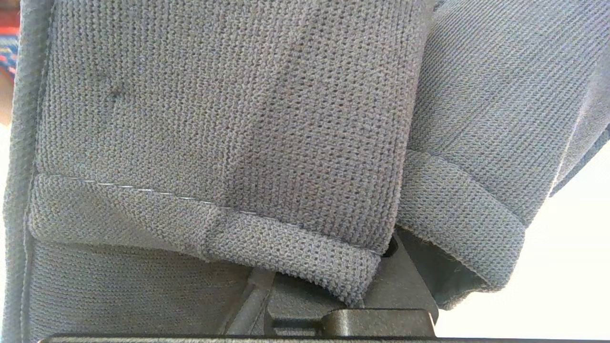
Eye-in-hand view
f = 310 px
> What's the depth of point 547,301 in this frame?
It's about 67.9 centimetres away.
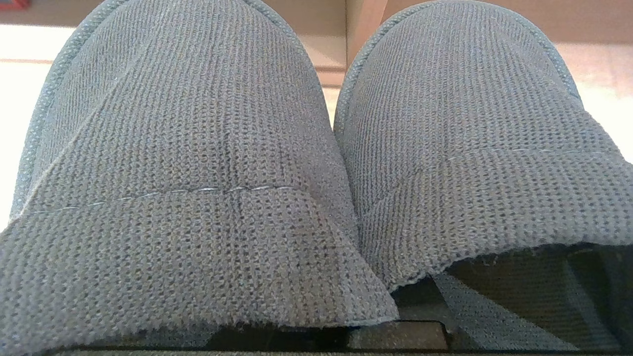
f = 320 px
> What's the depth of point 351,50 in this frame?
It's about 59.3 centimetres away.
